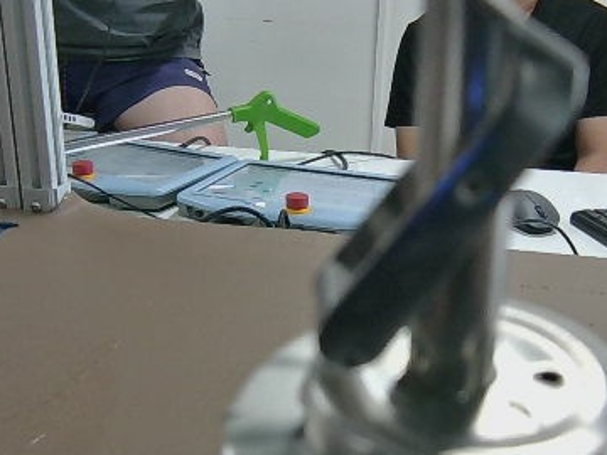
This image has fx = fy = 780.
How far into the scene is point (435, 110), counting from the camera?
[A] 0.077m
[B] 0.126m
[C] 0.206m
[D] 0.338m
B
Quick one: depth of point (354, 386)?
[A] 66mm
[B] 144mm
B
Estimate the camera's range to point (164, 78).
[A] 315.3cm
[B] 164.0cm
B
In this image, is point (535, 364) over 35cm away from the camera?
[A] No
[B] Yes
A
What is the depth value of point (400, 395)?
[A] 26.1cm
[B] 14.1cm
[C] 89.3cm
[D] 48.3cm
B
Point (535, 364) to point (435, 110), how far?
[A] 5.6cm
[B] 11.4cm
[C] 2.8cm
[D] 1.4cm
A
